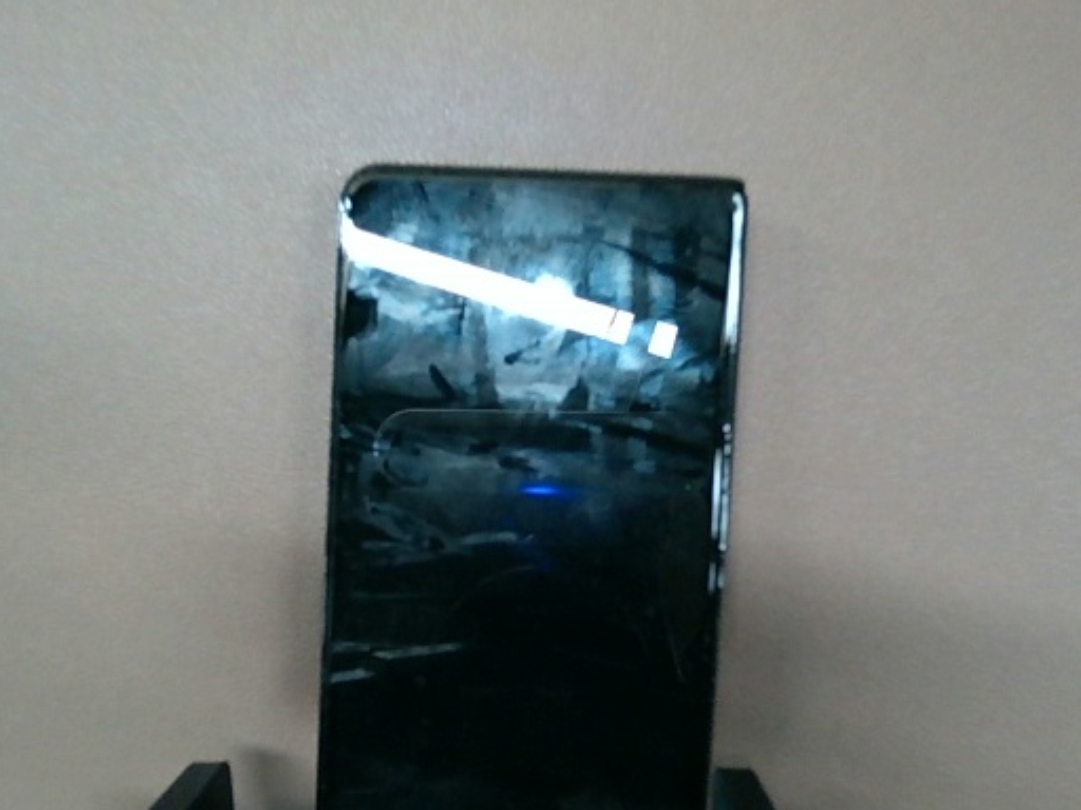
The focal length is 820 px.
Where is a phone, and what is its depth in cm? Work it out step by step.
Pixel: (537, 349)
Edge pixels: (328, 578), (718, 593)
Size in the image = sqrt((718 - 328)**2 + (593 - 578)**2) = 390 px
Actual size ~ 6.4 cm
Depth = focal length * actual size / size in the image = 820 * 6.4 / 390 = 13.5 cm
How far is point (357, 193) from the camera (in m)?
0.131
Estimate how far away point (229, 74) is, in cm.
14.6
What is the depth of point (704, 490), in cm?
13.2
